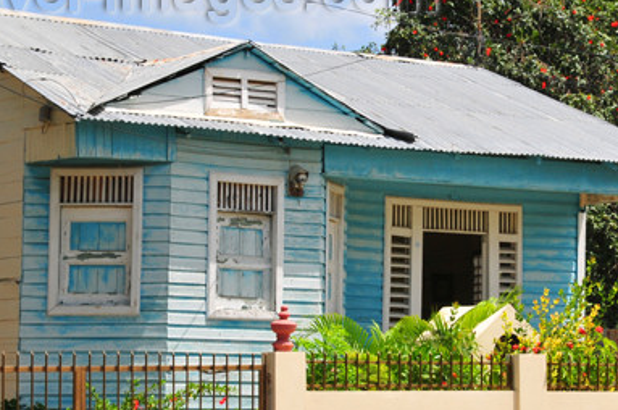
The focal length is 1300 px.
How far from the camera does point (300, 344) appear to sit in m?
12.4

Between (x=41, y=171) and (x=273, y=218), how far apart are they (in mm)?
2430

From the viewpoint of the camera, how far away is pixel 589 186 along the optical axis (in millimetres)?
15660

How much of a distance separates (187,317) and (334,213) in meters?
2.65

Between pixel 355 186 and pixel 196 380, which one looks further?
pixel 355 186

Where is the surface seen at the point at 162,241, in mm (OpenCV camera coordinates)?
(-1471, 364, 13176)

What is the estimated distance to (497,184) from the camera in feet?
49.2

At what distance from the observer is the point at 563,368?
1128 centimetres

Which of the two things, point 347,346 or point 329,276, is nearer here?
point 347,346

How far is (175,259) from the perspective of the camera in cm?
1319

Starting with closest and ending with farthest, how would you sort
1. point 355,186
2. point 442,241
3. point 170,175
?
point 170,175
point 355,186
point 442,241

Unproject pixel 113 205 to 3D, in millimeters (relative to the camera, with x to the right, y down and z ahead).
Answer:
(-1981, 8, 13368)

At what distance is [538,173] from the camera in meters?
15.2

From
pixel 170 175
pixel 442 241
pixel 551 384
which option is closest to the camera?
pixel 551 384

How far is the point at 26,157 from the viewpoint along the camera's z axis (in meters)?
13.4

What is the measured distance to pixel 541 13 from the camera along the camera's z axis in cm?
2449

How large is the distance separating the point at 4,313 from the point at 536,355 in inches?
223

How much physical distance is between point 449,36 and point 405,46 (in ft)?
3.01

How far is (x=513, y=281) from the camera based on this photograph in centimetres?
1646

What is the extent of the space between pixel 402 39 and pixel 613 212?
5575mm

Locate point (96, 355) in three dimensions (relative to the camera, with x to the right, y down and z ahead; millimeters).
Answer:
(-2137, 1517, 13234)

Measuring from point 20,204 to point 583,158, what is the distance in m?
6.42

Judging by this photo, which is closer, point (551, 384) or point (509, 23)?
point (551, 384)
